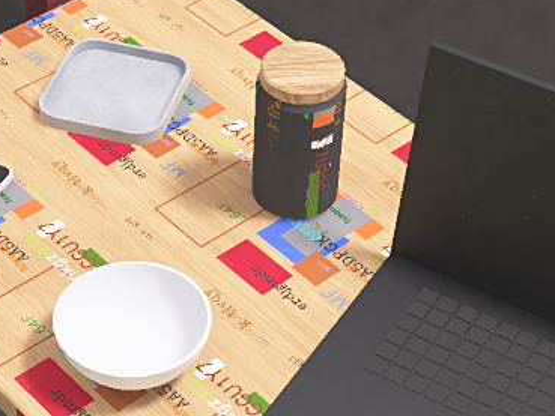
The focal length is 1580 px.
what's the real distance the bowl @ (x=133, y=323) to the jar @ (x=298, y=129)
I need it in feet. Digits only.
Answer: 0.7
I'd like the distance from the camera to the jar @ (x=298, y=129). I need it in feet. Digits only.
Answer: 4.5
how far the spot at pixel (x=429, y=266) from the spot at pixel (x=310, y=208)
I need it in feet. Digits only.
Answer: 0.4
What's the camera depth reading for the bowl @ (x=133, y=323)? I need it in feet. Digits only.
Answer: 4.4
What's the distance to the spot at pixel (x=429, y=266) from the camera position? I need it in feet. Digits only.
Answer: 4.6
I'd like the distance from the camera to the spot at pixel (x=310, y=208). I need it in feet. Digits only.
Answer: 4.8
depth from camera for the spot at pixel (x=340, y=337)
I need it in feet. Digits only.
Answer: 4.4
